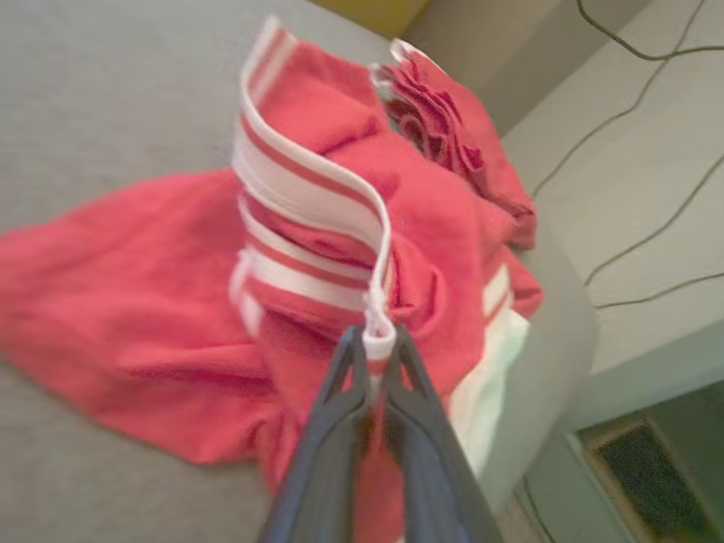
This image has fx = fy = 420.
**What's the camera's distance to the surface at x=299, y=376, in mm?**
138 millimetres, roughly.

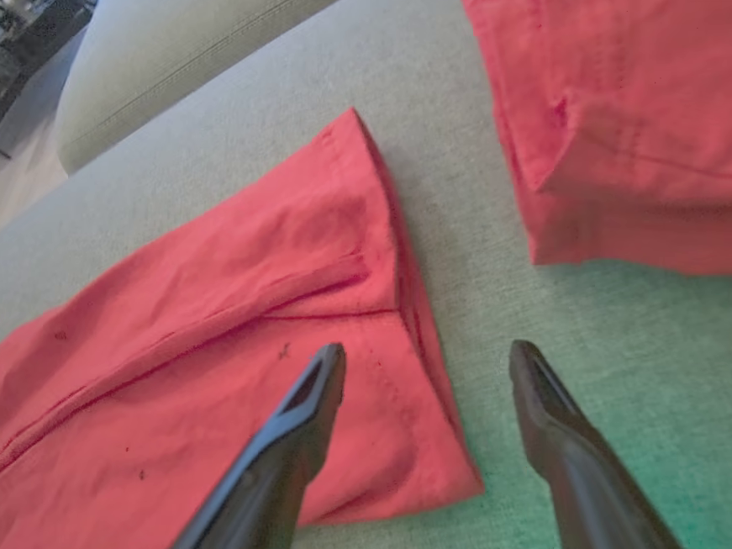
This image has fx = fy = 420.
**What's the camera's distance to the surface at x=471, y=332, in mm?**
129 millimetres, roughly.

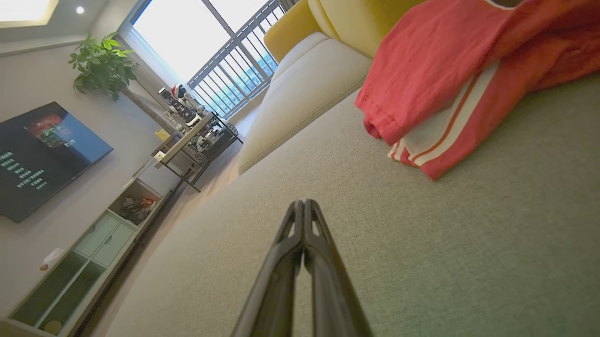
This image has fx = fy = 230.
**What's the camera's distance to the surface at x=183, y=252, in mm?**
433 millimetres, roughly.

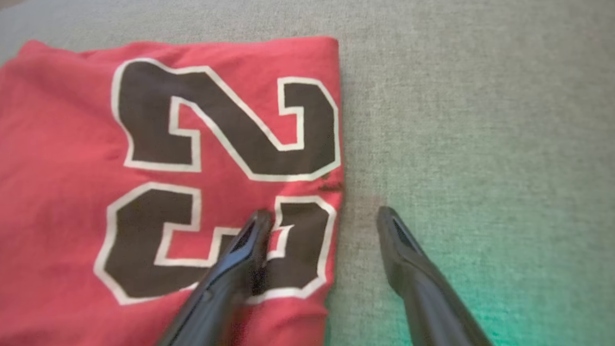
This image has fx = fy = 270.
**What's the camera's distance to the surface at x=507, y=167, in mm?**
97 millimetres, roughly.

